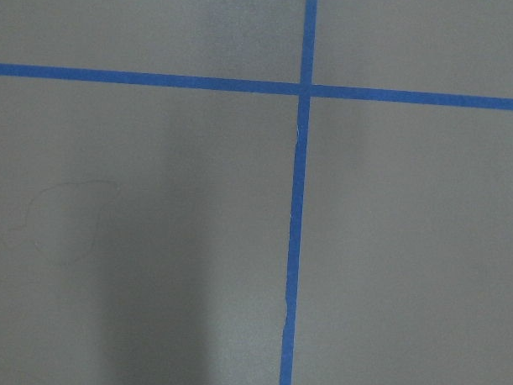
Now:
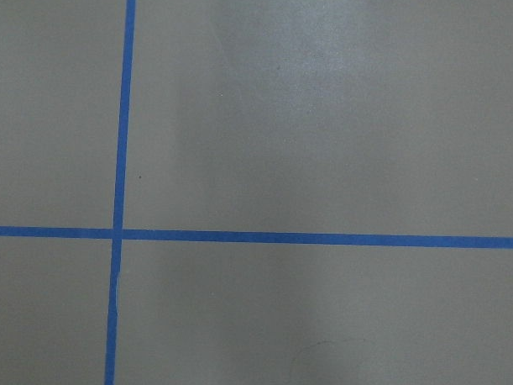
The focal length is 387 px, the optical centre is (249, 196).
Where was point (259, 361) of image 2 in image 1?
out of view
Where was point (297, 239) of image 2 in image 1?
[45, 75]
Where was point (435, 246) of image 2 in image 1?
[189, 88]
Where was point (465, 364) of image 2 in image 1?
[210, 209]
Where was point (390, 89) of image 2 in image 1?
out of view
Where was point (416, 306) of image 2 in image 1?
[166, 150]
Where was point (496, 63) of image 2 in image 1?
out of view
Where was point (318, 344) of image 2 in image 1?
[61, 187]
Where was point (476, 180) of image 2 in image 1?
[237, 21]
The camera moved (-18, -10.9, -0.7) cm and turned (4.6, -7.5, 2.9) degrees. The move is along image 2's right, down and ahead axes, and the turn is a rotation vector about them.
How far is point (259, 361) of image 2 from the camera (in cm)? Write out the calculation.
In image 1: out of view, so can't triangulate
Depth ≈ 36.1 cm
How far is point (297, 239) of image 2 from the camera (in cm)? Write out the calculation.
In image 1: (45, 75)
Lens distortion: small
Corrected for the turn = (45, 75) rotated by (-4.6, 7.5, -2.9) degrees = (105, 123)
Disparity in x = 105 − 297 = -192 px
Pixels from centre = 105 − 249 = -144 px
Depth = (focal length × move right − pixels from centre × move ahead) / disparity = (387 × (-18) − (-144) × (-0.7)) / (-192) = (-6966 − 100.8) / (-192) = -7066.8 / (-192) = 36.8 cm
